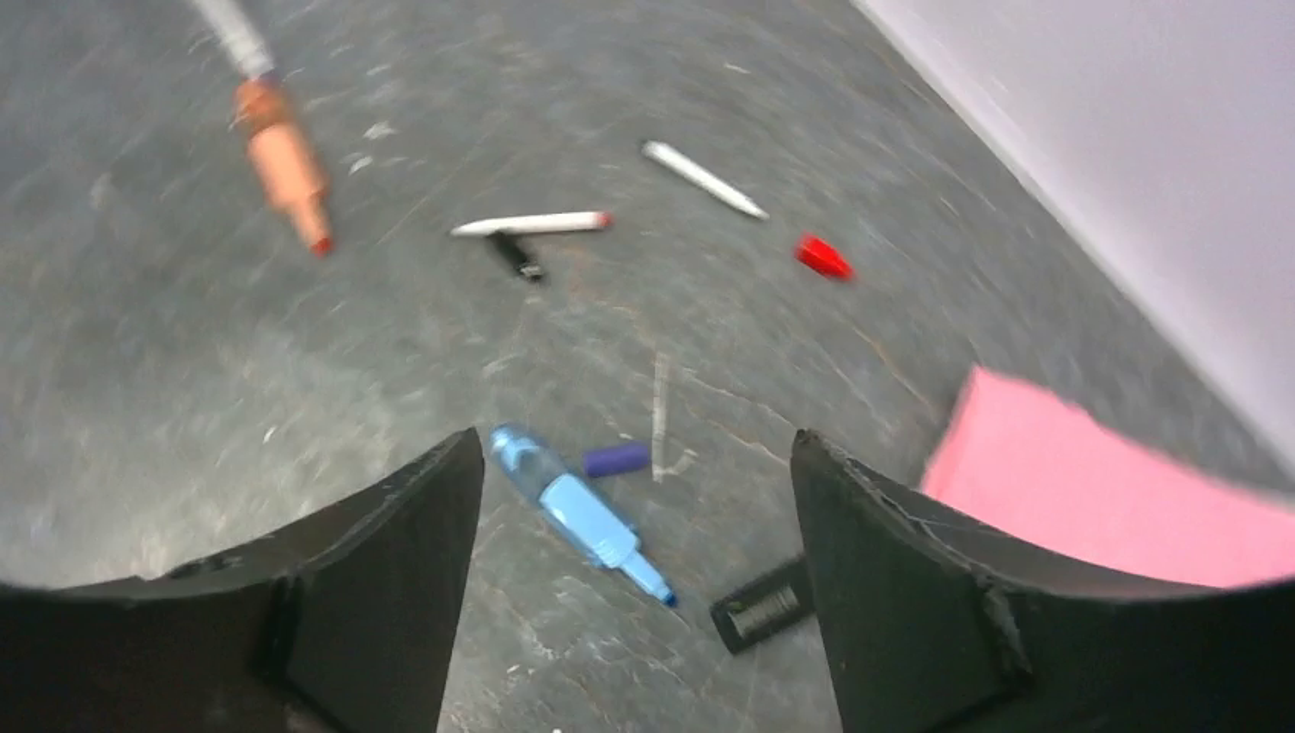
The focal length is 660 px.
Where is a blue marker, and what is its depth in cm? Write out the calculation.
Pixel: (596, 530)
Edges: (496, 427), (668, 605)
Span in the image = sqrt((668 - 496)^2 + (605 - 427)^2) = 248 px
True span ≈ 11.7 cm
Distance from the camera = focal length * true span / span in the image = 660 * 11.7 / 248 = 31.1 cm
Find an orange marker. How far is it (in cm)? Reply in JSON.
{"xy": [293, 182], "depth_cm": 34.4}
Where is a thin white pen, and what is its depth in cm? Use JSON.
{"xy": [245, 41], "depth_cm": 37.8}
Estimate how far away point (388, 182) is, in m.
0.368
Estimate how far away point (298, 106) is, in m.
0.375
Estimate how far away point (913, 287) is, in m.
0.406
